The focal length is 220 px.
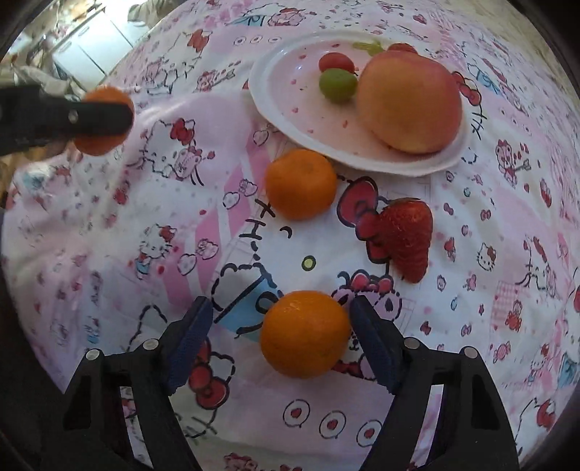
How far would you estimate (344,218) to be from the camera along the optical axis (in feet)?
0.45

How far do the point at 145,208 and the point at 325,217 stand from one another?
130 mm

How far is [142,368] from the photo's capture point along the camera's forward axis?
5.7 cm

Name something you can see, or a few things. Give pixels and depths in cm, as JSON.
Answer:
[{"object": "small red fruit", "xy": [335, 62], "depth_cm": 14.8}, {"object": "strawberry", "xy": [408, 237], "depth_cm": 10.6}, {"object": "white plate", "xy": [276, 94], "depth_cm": 16.2}, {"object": "apple", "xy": [408, 101], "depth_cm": 9.7}, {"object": "green grape", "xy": [337, 85], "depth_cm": 14.3}]

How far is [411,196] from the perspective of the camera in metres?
0.13

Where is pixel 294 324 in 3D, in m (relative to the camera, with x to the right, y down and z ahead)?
(0.006, 0.034, 0.086)

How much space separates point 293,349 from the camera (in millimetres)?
85

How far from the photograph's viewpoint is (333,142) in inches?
5.90

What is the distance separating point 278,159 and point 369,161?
0.188 ft

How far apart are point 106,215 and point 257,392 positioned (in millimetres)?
190

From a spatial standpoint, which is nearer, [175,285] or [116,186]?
[175,285]

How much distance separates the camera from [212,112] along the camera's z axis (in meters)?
0.16

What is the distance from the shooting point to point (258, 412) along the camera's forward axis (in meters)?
0.10

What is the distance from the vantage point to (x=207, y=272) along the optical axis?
0.12 m

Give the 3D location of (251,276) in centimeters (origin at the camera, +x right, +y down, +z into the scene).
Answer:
(-1.6, 1.9, 12.0)

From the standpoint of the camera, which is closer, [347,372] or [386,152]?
[347,372]

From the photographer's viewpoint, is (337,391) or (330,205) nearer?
(337,391)

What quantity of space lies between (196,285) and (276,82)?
180mm
